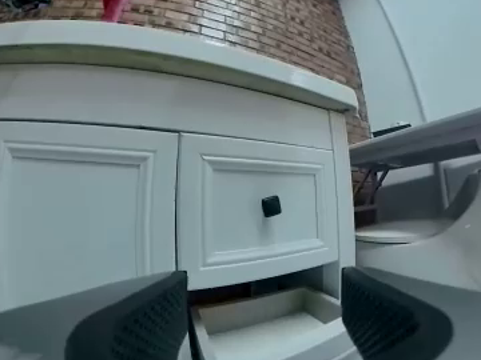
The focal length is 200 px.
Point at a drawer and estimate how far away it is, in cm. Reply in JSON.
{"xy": [231, 240], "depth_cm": 28.1}
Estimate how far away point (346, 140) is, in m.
0.42
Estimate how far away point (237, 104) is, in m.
0.33
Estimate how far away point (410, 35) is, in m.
0.98
